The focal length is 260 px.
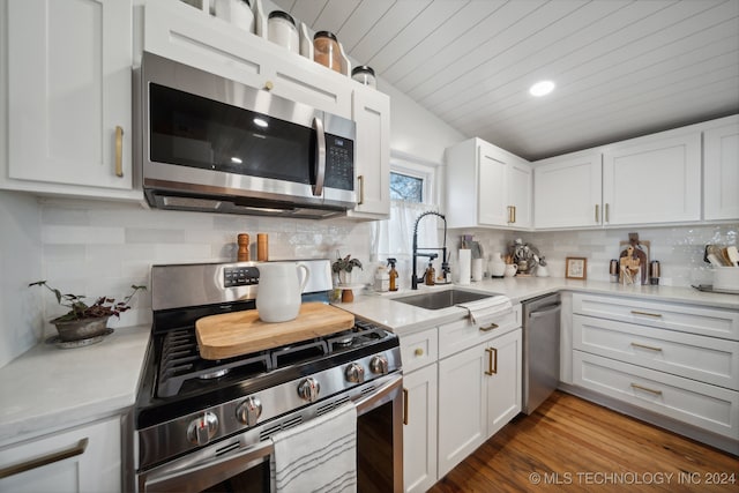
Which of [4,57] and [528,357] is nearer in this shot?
[4,57]

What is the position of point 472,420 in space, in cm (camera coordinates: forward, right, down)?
(144, 58, 97)

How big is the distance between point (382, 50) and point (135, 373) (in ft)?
7.09

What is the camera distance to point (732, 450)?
5.08 ft

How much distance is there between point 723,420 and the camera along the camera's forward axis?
1548 millimetres

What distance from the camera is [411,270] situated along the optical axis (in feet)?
7.06

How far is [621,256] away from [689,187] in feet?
2.36

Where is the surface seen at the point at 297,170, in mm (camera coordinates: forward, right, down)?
(1120, -313, -331)

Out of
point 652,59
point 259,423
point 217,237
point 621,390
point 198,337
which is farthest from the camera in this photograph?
point 621,390

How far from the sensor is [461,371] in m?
1.36

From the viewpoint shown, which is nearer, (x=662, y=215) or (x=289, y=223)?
(x=289, y=223)

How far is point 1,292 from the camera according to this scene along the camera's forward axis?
0.73m

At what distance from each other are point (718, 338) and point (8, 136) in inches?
131

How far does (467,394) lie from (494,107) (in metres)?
2.19

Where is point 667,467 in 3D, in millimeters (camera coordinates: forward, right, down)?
(1450, 1678, 1240)

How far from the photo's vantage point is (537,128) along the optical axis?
2.38m

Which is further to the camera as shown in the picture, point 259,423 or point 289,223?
point 289,223

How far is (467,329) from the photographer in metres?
1.39

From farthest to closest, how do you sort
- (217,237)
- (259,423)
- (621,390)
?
1. (621,390)
2. (217,237)
3. (259,423)

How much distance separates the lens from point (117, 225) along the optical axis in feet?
3.49

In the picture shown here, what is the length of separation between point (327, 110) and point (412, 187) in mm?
1149

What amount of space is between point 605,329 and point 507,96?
1969 millimetres

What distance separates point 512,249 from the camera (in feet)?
9.75
